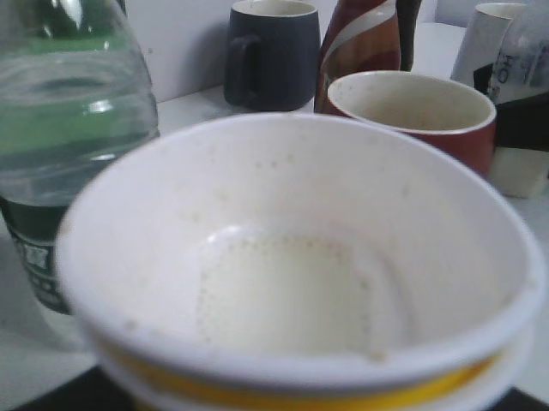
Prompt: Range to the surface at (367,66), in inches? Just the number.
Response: 10.9

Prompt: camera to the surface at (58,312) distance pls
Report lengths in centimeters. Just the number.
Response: 16.2

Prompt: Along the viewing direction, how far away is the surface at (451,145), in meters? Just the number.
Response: 0.171

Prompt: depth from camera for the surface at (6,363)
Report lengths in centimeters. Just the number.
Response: 17.1

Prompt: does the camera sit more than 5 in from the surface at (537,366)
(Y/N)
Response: Y

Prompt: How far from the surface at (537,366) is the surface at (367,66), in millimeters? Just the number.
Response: 191

